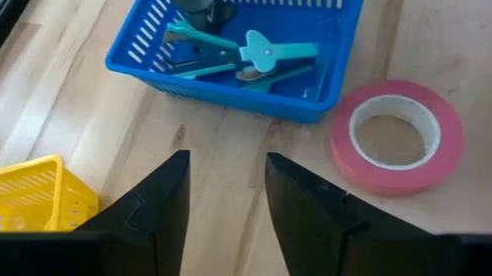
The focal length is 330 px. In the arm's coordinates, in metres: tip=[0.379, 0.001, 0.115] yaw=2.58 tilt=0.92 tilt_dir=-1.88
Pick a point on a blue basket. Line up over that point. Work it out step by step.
Blue basket: at (276, 100)
Going straight down, the gripper lands at: (270, 226)
Error right in the picture ≈ 0.016 m
Error up in the picture ≈ 0.054 m
Picture right, in the arm's axes = (cos(yaw), sin(yaw)) = (cos(2.58), sin(2.58)) = (-0.846, 0.533)
Picture up, in the arm's axes = (-sin(yaw), cos(yaw)) = (-0.533, -0.846)
Move = error right · picture right + error up · picture up = 0.016 · (-0.846, 0.533) + 0.054 · (-0.533, -0.846) = (-0.042, -0.037) m
Goal = tip + move = (0.379, 0.001) + (-0.042, -0.037) = (0.337, -0.036) m
Distance to move = √((-0.042)² + (-0.037)²) = 0.056 m
Lined up before moving (within 0.02 m)? 0.056 ≥ 0.02, so no
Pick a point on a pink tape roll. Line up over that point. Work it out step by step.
Pink tape roll: at (396, 137)
Going straight down, the gripper lands at: (270, 226)
Error right in the picture ≈ 0.081 m
Error up in the picture ≈ 0.046 m
Picture right, in the arm's axes = (cos(yaw), sin(yaw)) = (cos(2.58), sin(2.58)) = (-0.846, 0.533)
Picture up, in the arm's axes = (-sin(yaw), cos(yaw)) = (-0.533, -0.846)
Move = error right · picture right + error up · picture up = 0.081 · (-0.846, 0.533) + 0.046 · (-0.533, -0.846) = (-0.093, 0.004) m
Goal = tip + move = (0.379, 0.001) + (-0.093, 0.004) = (0.286, 0.005) m
Distance to move = √((-0.093)² + 0.004²) = 0.093 m
Lined up before moving (within 0.02 m)? 0.093 ≥ 0.02, so no
